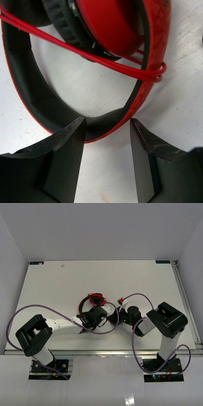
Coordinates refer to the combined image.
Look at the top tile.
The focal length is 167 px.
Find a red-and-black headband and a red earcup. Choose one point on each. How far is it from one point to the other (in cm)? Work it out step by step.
Red-and-black headband: pixel (23, 84), depth ≈ 18.6 cm
Red earcup: pixel (108, 25), depth ≈ 8.9 cm
Offset in the image plane ≈ 10.0 cm
Depth offset = 18.6 − 8.9 = 9.7 cm
Total distance = √(offset in the image plane² + depth offset²) = √(10.0² + 9.7²) = 13.9 cm
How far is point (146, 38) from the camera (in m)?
0.09
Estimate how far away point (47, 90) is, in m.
0.20
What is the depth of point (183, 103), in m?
0.14
